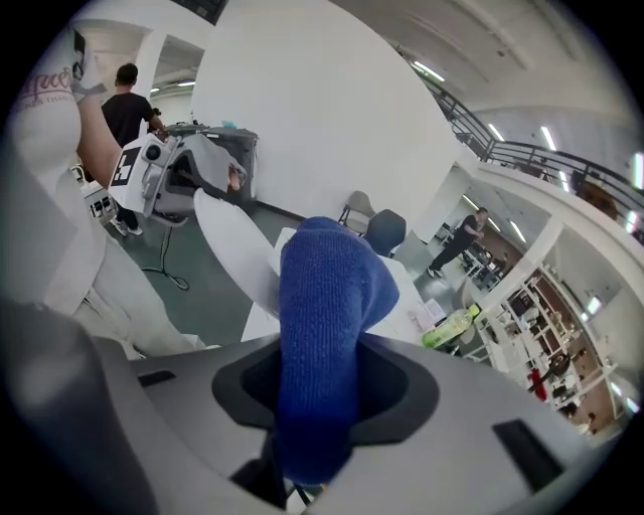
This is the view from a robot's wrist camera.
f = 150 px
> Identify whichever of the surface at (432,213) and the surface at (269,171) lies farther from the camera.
the surface at (432,213)
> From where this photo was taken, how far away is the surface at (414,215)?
2.12 meters
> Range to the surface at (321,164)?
1.78 meters
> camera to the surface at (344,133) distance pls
1.53 meters
